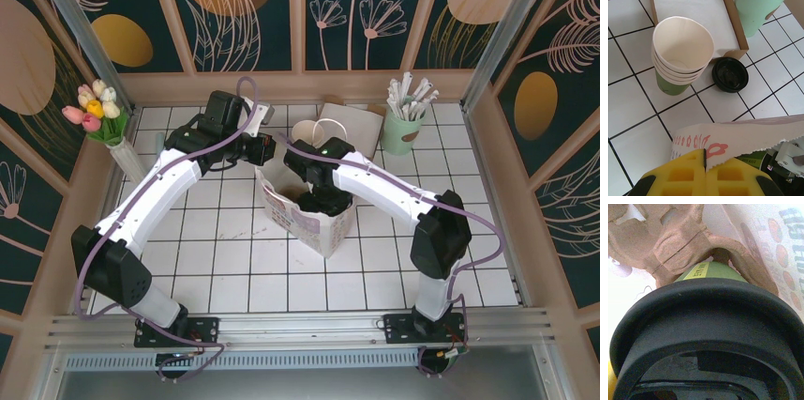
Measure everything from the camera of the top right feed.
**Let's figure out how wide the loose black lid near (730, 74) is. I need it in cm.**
9.2 cm

